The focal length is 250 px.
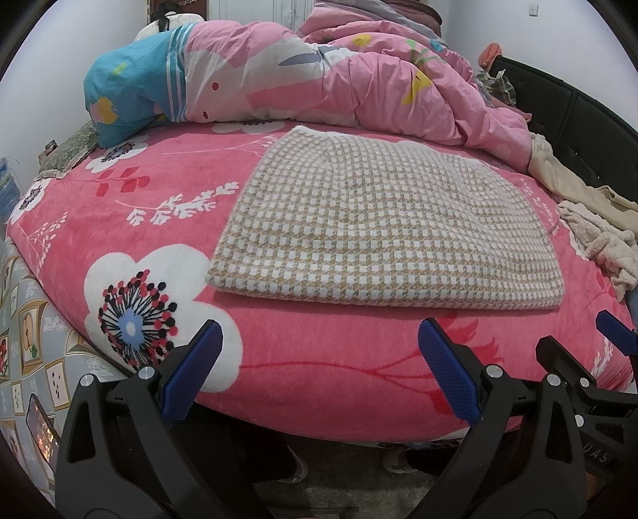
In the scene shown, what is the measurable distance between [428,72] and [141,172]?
707mm

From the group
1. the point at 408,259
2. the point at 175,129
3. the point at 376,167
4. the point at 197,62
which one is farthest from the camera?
the point at 175,129

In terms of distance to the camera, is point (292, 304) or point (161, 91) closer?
point (292, 304)

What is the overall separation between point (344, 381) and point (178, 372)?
16.3 cm

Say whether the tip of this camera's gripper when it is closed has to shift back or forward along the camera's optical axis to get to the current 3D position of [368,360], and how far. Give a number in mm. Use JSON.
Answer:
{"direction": "forward", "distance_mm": 78}

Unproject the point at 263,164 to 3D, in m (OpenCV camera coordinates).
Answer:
(-0.079, -0.130, 0.319)

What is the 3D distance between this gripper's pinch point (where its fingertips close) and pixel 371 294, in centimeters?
10.2

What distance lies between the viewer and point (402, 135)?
52.8 centimetres

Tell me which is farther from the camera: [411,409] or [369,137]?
[369,137]

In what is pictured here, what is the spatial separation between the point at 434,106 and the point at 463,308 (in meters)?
0.482

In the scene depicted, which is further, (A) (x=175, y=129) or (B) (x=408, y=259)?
(A) (x=175, y=129)

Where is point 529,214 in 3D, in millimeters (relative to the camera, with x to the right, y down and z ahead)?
(388, -80, 329)

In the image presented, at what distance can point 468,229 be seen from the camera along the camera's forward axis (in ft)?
0.932

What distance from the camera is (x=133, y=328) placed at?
0.675 ft

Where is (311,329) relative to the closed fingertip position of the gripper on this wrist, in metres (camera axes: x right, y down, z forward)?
(-0.008, 0.032, 0.092)

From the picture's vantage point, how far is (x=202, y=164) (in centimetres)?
39.3

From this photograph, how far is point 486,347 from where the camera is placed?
215mm

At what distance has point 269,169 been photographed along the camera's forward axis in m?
0.316

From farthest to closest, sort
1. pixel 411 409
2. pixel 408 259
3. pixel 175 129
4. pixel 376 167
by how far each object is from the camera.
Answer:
pixel 175 129, pixel 376 167, pixel 408 259, pixel 411 409

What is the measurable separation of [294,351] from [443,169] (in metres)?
0.360

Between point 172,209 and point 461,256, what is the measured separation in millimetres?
387

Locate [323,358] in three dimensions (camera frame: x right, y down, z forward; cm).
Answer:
(0.3, 9.0, 20.8)

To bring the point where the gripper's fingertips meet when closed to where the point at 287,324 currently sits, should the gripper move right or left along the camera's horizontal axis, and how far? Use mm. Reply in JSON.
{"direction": "left", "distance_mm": 31}

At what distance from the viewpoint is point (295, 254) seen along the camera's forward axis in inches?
9.78

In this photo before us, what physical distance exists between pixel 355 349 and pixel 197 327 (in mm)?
153

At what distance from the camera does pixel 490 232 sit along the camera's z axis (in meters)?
0.290

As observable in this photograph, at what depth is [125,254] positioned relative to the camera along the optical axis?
0.835ft
